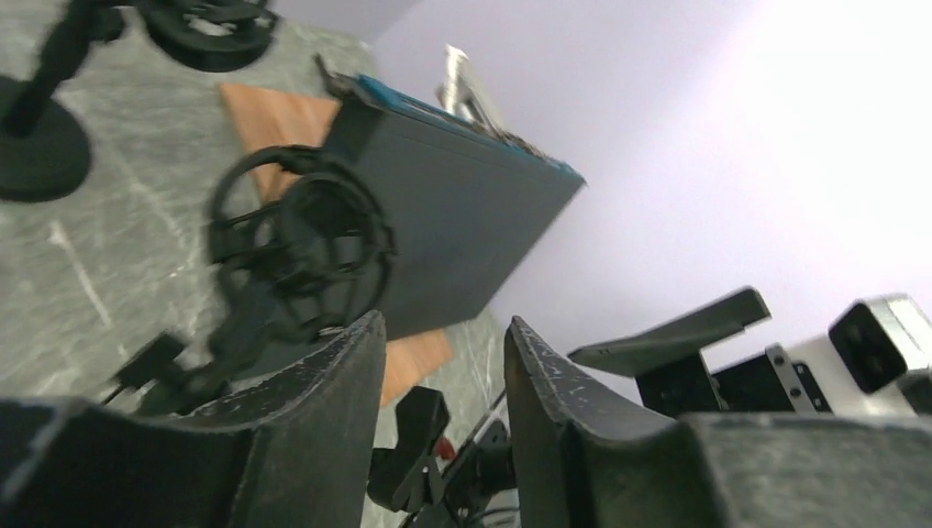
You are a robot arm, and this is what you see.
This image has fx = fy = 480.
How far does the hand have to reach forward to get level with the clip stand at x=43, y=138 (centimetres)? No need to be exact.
24cm.
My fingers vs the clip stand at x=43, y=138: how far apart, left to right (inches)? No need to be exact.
14in to the left.
